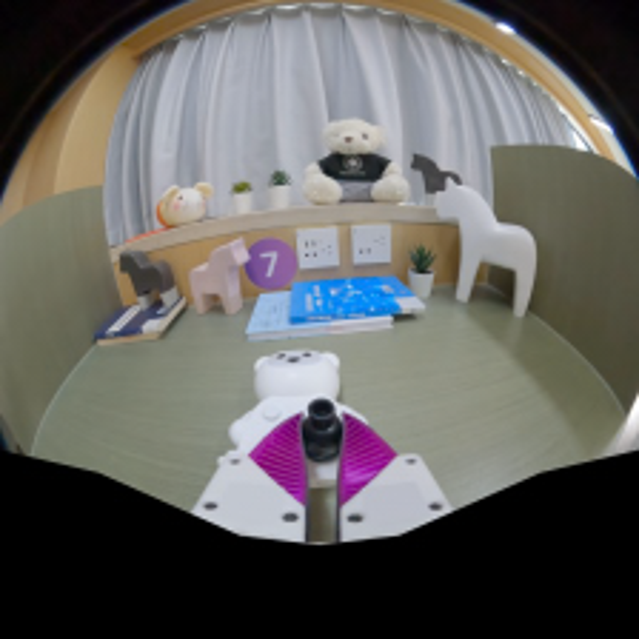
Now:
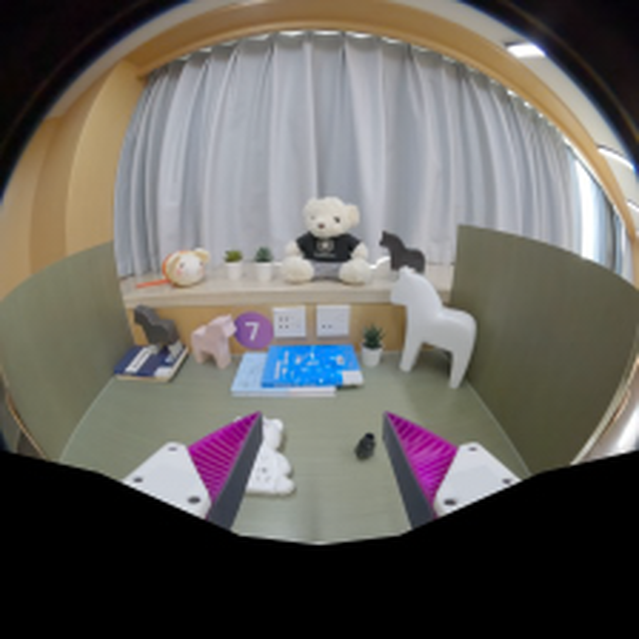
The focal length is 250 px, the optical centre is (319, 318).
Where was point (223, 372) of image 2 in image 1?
[234, 317]
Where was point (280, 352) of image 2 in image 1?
[308, 287]
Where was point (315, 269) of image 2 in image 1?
[343, 189]
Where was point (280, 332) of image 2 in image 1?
[307, 262]
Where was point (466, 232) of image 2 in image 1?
[500, 152]
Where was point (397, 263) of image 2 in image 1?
[432, 188]
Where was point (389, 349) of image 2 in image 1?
[437, 280]
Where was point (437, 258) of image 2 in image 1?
hidden
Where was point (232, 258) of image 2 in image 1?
[240, 188]
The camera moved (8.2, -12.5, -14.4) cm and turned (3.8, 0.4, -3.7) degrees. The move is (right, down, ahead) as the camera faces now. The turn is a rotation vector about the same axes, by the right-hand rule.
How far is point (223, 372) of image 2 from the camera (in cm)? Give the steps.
Same point in image 1: (234, 317)
Lens distortion: too large to triangulate
Depth ~ 63.0 cm
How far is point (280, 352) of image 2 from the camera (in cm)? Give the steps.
Same point in image 1: (308, 287)
Lens distortion: small
Without the rotation = (308, 287) rotated by (-3.8, -0.4, 3.7) degrees = (308, 303)
Shift in y = 303 - 352 = -49 px
Pixels from centre = 303 - 318 = -15 px
Depth = (focal length * move down - pixels from centre * move ahead) / shift = (250 * (-12.5) - (-15) * (-14.4)) / (-49) = (-3125 - 216) / (-49) = -3341 / (-49) = 68.2 cm
